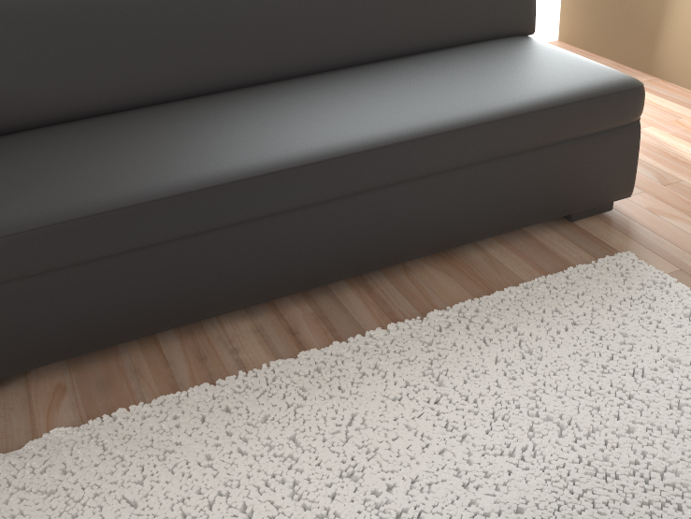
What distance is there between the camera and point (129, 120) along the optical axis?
2.34m

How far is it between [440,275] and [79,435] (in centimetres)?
111

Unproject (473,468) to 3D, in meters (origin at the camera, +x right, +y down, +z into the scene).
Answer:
(0.26, 0.43, 1.81)

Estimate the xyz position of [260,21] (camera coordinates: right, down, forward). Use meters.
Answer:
(-0.27, -0.75, 2.53)

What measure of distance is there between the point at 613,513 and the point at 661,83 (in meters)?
2.58

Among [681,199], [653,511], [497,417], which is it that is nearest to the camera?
[653,511]

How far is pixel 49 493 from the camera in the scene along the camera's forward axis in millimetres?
1773

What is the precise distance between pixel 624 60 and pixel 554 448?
8.76 ft

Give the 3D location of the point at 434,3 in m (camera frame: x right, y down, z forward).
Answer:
(0.31, -0.87, 2.75)

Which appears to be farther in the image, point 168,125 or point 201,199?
point 168,125

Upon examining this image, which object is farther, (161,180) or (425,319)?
(425,319)

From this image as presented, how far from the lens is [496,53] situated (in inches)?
107

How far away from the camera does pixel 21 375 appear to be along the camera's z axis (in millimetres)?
2139

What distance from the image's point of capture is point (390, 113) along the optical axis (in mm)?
2310

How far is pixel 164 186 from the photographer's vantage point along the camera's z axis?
199 cm

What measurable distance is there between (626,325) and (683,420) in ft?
1.12

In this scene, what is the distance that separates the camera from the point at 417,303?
7.73 ft

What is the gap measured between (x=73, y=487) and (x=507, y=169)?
1.44 metres

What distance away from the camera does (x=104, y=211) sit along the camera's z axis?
1.92 meters

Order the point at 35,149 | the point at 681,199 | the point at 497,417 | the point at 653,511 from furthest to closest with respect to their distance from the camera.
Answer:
1. the point at 681,199
2. the point at 35,149
3. the point at 497,417
4. the point at 653,511

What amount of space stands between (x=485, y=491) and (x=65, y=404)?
101cm

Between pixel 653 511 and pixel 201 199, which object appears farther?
pixel 201 199

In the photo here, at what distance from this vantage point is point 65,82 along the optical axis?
2320 mm
